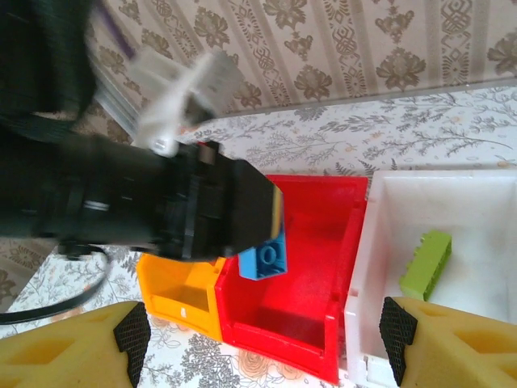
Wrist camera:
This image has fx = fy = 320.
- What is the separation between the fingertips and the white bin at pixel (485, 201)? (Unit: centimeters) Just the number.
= 26.8
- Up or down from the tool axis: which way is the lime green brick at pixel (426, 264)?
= down
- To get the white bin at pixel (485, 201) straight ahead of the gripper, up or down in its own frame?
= down
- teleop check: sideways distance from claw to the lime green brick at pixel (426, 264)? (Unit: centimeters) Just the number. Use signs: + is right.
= +14.6
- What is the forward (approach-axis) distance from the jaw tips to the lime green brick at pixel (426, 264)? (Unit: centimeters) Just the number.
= 15.3
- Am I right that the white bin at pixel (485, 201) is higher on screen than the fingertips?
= yes
